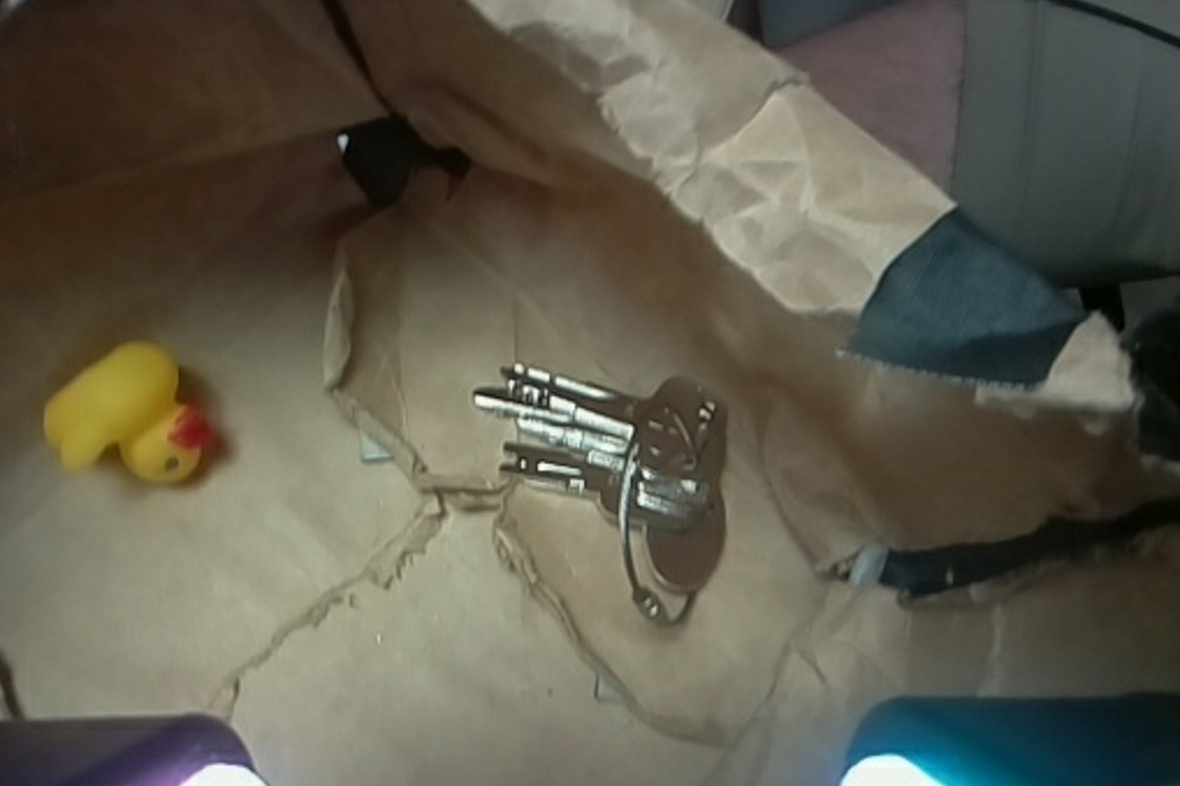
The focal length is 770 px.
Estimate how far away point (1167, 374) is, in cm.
7.4
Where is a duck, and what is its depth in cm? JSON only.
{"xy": [121, 402], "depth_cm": 15.6}
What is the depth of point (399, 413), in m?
0.184
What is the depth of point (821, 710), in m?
0.166
